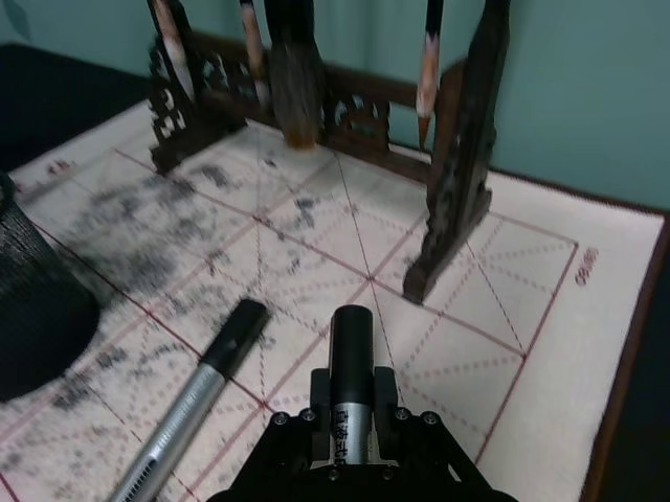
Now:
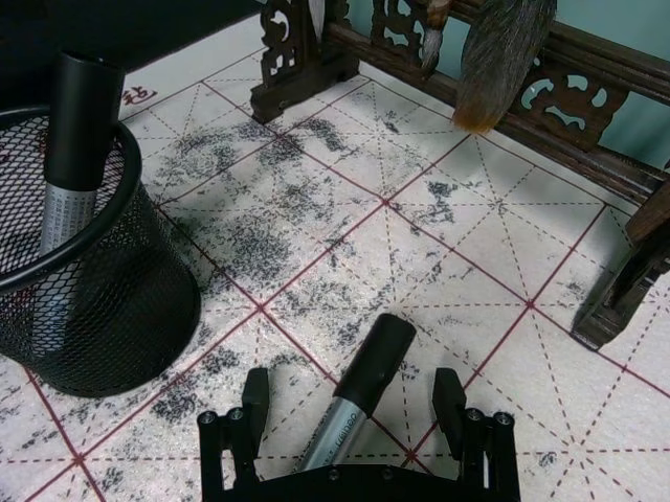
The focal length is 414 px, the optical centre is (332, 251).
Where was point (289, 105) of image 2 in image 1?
[185, 156]
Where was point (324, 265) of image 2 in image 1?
[204, 274]
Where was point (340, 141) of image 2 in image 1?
[226, 179]
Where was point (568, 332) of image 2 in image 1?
[401, 294]
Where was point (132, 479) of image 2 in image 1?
[30, 459]
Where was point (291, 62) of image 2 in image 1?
[181, 124]
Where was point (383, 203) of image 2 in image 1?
[256, 221]
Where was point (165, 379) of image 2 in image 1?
[64, 378]
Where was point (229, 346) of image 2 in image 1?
[120, 345]
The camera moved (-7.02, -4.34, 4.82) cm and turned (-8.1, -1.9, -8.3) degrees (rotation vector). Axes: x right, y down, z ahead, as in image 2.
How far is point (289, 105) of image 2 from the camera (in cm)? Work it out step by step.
In image 1: (185, 156)
Lens distortion: small
Corrected for the turn = (185, 156) rotated by (8.1, 1.9, 8.3) degrees = (214, 73)
Parallax in x = 214 - 289 = -75 px
Pixels from centre = 214 - 332 = -118 px
Depth = (focal length · move right - pixels from centre · move ahead) / parallax = (414 · (-7.02) - (-118) · 4.82) / (-75) = (-2906.28 - (-568.76)) / (-75) = -2337.52 / (-75) = 31.2 cm
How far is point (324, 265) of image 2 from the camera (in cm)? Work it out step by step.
In image 1: (204, 274)
Lens distortion: small
Corrected for the turn = (204, 274) rotated by (8.1, 1.9, 8.3) degrees = (221, 198)
Parallax in x = 221 - 324 = -103 px
Pixels from centre = 221 - 332 = -111 px
Depth = (focal length · move right - pixels from centre · move ahead) / parallax = (414 · (-7.02) - (-111) · 4.82) / (-103) = (-2906.28 - (-535.02)) / (-103) = -2371.26 / (-103) = 23.0 cm
